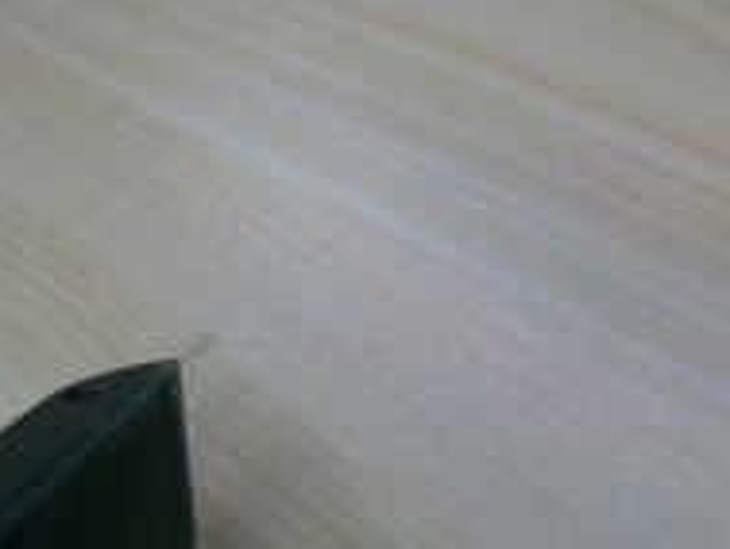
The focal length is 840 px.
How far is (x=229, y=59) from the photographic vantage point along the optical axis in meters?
0.14

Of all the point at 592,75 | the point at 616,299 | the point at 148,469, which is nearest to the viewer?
the point at 148,469

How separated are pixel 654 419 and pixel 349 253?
0.05 m

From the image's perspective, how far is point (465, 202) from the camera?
12.0cm

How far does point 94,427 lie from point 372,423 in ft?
0.13

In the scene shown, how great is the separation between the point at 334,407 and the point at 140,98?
62mm

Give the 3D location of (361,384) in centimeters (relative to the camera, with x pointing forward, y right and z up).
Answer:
(10.8, 0.0, -1.4)

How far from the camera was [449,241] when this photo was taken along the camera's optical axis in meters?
0.12

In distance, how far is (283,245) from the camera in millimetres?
121

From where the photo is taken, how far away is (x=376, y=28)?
141 mm

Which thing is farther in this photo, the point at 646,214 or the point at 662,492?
the point at 646,214

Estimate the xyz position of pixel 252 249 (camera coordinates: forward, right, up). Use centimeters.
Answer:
(12.1, -1.5, 0.3)

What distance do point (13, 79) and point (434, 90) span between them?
6.6cm

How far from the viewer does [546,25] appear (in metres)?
0.14

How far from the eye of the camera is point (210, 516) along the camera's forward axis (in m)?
0.10

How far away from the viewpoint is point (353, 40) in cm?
14.0

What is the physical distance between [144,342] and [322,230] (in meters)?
0.03

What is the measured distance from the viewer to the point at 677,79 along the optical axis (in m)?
0.13

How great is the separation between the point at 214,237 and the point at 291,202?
1.2 centimetres

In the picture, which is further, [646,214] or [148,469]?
[646,214]

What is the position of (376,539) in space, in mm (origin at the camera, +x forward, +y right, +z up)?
(98, 1, -31)

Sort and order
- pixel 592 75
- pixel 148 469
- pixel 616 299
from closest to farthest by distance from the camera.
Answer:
pixel 148 469, pixel 616 299, pixel 592 75
